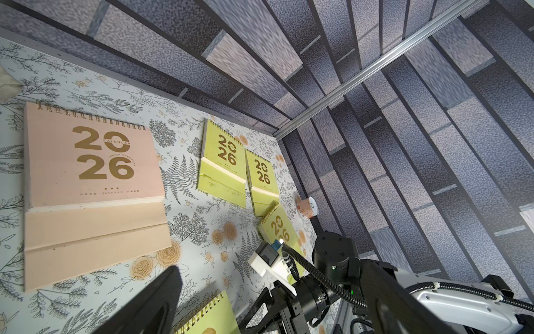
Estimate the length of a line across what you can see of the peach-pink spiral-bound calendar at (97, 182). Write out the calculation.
Actual size: about 21.0 cm
Edges: (97, 116), (97, 268)
Size in pixels = 268 - 116 = 152 px
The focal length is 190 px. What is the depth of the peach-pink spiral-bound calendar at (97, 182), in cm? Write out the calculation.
Depth = focal length * actual size / size in pixels = 190 * 21.0 / 152 = 26.2 cm
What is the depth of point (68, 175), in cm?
23.8
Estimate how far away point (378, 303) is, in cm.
8.2
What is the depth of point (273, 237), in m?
0.528
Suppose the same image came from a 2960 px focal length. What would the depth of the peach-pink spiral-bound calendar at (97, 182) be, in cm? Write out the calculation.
Depth = focal length * actual size / size in pixels = 2960 * 21.0 / 152 = 408.9 cm
